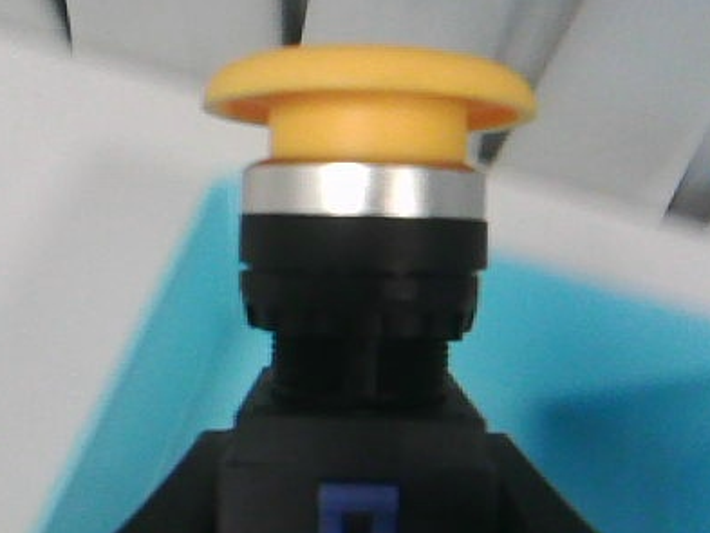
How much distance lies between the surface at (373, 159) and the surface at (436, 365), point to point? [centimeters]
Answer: 2.6 centimetres
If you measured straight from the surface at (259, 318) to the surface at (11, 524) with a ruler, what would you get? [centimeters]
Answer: 30.1 centimetres
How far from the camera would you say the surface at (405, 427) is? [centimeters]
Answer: 9.7 centimetres
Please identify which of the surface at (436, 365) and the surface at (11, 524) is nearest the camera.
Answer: the surface at (436, 365)
